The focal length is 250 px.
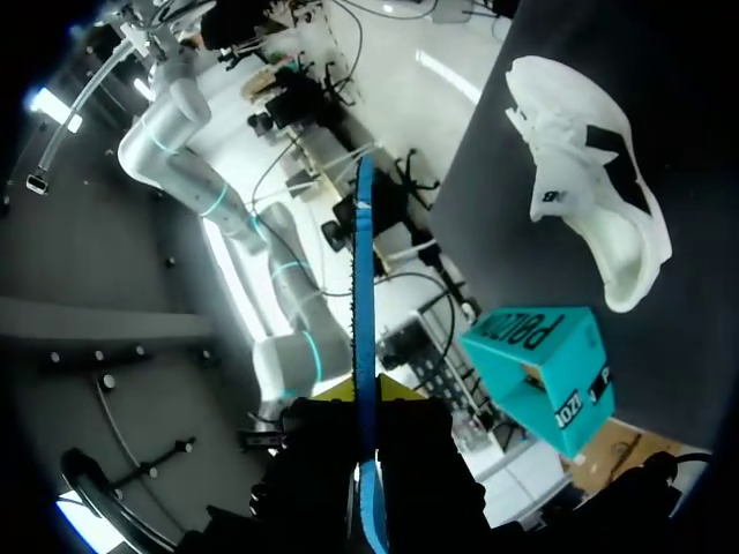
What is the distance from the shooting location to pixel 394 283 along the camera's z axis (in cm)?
309.7

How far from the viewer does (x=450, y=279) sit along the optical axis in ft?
10.194

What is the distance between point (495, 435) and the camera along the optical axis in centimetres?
246.5

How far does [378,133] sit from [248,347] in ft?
10.096

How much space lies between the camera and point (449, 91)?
1.080 m

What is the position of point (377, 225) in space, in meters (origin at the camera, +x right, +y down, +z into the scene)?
(0.058, -0.493, 2.045)

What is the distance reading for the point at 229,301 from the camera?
9.247 feet

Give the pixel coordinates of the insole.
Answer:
(366, 290)

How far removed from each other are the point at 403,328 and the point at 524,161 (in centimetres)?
247.6

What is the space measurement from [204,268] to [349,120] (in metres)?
2.894

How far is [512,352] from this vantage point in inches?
15.32

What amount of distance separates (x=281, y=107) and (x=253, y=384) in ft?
11.964

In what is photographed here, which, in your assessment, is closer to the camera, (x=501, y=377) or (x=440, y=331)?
(x=501, y=377)

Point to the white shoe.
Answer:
(589, 186)

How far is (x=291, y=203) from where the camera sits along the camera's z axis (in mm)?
3284

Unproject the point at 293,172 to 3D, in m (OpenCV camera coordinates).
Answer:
(-1.161, -1.686, 3.312)

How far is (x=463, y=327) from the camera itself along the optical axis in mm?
3085

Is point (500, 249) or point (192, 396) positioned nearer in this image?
point (500, 249)
